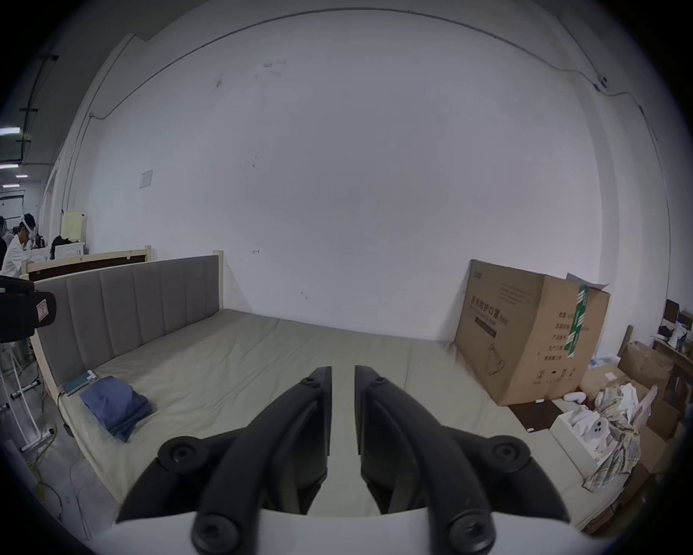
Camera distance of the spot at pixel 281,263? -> 118.2 cm
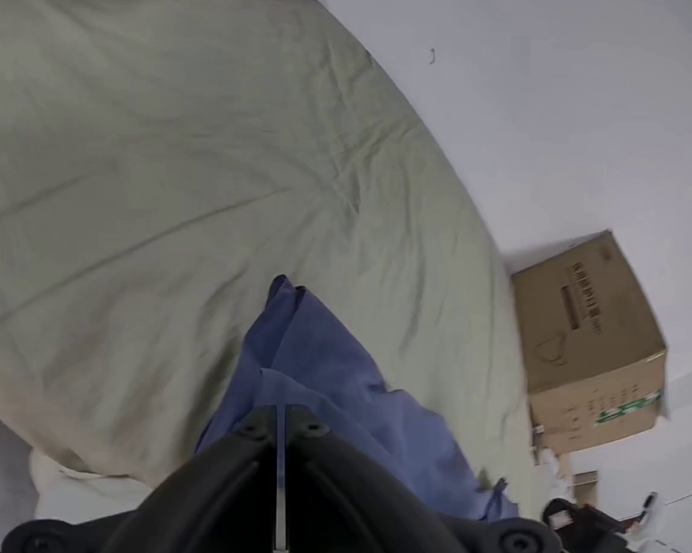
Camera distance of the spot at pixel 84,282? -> 13.7 cm
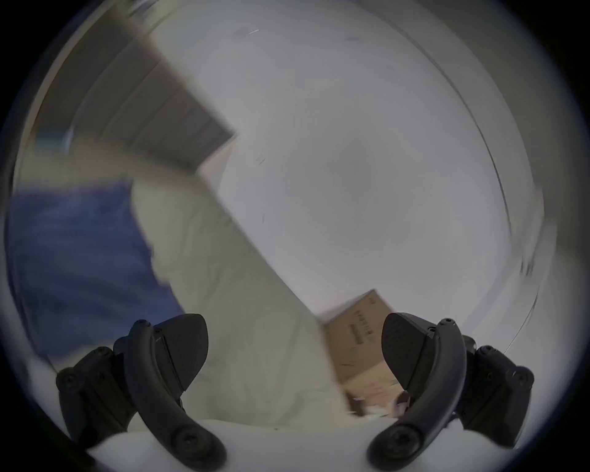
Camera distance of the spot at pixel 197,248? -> 61.3 cm
